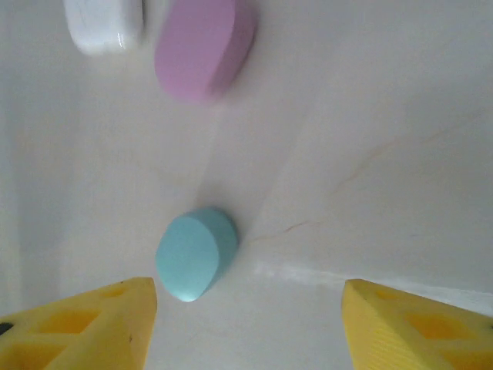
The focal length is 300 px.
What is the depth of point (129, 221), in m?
0.235
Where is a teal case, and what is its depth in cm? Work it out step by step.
Location: (197, 248)
Endpoints: (166, 286), (224, 213)
Apparent size = √((224 − 166)² + (286 − 213)²) = 93 px
Physical size ≈ 5.7 cm
Distance = focal length × physical size / apparent size = 300 × 5.7 / 93 = 18.4 cm
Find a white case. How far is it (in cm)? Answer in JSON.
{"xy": [103, 26], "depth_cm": 18.0}
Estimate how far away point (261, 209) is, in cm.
17.1
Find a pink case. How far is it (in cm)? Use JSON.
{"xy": [206, 38], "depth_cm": 13.9}
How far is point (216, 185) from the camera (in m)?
0.184
